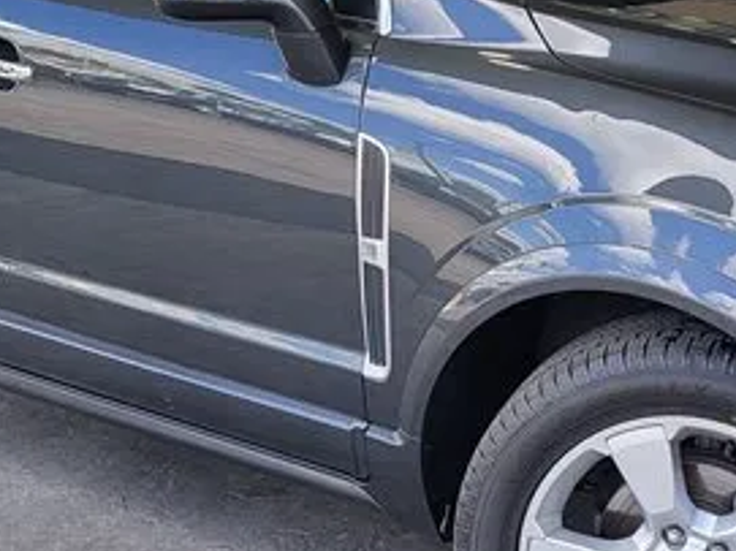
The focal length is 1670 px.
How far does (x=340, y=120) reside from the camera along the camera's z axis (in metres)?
2.81

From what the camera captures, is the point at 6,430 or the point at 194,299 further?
the point at 6,430

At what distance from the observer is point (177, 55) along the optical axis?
120 inches

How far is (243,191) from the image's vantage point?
117 inches

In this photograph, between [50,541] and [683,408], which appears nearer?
[683,408]

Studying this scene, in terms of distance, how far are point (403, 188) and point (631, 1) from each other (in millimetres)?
498

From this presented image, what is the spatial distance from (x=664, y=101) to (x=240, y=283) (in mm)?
923

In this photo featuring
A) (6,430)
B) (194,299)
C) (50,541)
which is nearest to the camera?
(194,299)

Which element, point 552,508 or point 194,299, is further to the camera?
point 194,299

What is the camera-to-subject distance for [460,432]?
115 inches

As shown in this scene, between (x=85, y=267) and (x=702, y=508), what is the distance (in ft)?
4.39

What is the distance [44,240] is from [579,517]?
1.26 meters

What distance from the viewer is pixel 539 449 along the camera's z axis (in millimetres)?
2619

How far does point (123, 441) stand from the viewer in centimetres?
423

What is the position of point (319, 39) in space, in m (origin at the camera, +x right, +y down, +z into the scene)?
(-0.08, -0.39, 2.78)

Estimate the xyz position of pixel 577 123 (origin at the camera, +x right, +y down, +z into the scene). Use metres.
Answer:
(0.32, -0.23, 2.54)

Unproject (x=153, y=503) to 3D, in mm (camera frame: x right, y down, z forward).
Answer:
(-471, 505, 3846)

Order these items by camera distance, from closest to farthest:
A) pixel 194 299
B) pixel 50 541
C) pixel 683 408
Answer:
pixel 683 408, pixel 194 299, pixel 50 541

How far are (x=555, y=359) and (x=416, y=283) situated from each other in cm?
27

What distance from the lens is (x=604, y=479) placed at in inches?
107

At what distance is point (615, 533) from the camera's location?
272 cm

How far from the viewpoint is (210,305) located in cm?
311

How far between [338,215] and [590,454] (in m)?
0.60
